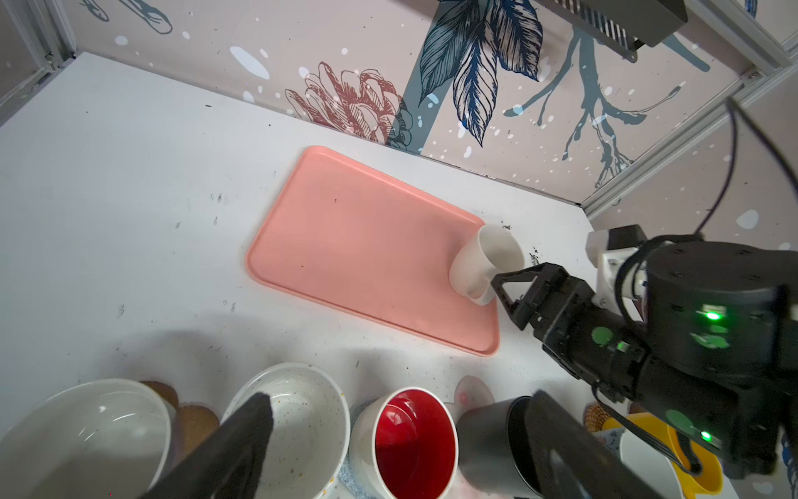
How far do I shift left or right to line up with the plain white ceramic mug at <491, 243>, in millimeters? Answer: right by 152 millimeters
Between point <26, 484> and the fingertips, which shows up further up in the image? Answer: the fingertips
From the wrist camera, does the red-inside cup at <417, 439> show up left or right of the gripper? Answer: right
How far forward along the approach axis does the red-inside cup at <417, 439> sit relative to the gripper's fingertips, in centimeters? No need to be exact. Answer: around 13 centimeters
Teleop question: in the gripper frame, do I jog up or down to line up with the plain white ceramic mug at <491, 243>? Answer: down
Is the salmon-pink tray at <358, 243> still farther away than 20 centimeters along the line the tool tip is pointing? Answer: yes
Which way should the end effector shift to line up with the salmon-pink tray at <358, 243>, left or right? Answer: left
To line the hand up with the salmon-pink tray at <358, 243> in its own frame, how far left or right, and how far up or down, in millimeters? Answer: left by 55 millimeters and down by 108 millimeters
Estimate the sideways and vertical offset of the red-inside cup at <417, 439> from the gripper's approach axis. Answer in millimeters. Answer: right by 24 millimeters and down by 236 millimeters
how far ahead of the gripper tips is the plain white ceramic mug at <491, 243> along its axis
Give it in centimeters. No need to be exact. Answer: around 33 centimeters
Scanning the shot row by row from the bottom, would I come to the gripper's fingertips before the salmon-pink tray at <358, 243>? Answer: yes
